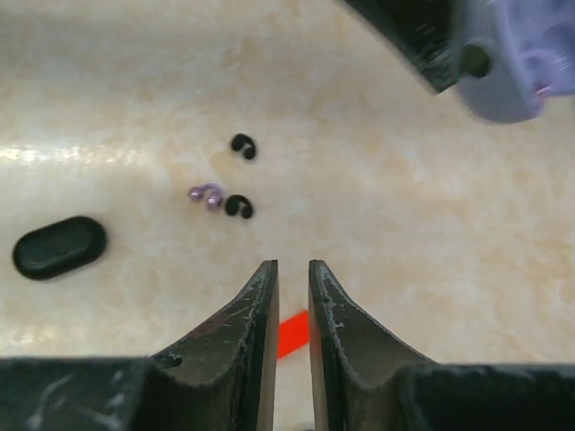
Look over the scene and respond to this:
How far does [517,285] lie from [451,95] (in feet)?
0.746

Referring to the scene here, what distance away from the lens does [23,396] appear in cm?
3.3

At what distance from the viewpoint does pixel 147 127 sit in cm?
42.7

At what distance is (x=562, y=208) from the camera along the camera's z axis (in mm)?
541

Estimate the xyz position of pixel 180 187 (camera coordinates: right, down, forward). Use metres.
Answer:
(-0.095, -0.025, 0.420)

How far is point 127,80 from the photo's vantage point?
1.424ft

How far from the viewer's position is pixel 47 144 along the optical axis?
0.399 metres

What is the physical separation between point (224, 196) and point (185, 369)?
1.191ft

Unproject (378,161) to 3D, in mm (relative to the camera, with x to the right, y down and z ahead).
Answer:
(95, -56, 486)

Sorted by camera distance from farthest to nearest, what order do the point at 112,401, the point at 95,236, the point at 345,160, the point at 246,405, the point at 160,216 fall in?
the point at 345,160 → the point at 160,216 → the point at 95,236 → the point at 246,405 → the point at 112,401

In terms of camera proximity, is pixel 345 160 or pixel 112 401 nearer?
pixel 112 401

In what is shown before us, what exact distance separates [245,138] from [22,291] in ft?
0.730

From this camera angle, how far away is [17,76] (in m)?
0.408

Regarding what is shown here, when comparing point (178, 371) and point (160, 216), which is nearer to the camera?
point (178, 371)

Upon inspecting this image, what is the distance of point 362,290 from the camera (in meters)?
0.441

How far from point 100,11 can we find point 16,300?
0.895 ft

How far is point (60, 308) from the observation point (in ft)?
1.207

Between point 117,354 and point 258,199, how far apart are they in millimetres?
175

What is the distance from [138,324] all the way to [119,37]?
266mm

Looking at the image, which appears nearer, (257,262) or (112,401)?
(112,401)

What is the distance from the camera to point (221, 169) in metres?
0.436

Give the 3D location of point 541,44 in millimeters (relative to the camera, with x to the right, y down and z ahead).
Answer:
(98, -66, 174)

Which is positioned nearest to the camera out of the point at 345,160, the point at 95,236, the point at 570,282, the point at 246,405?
the point at 246,405
